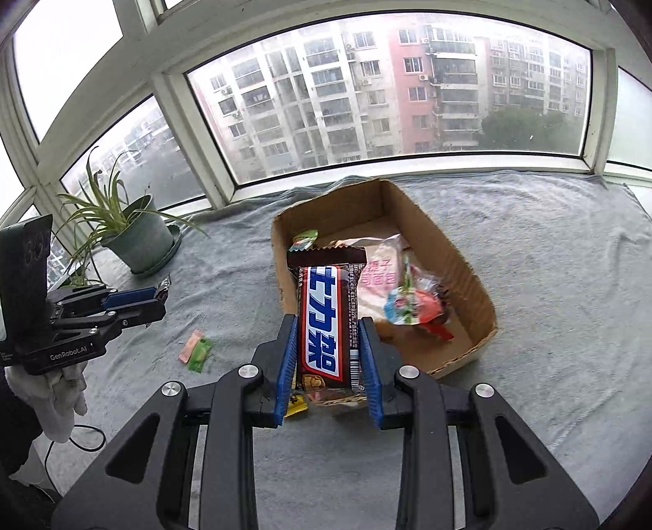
Measured in 3D, the distance from the surface at (512, 384) to the surface at (453, 150) is 16.6 in.
From where the picture was taken, the surface at (453, 150) is about 16.5 in away.
In camera coordinates, the surface at (305, 72) has a depth of 13.5 in.
The surface at (512, 384) lies at roughly 7.0 in from the camera.
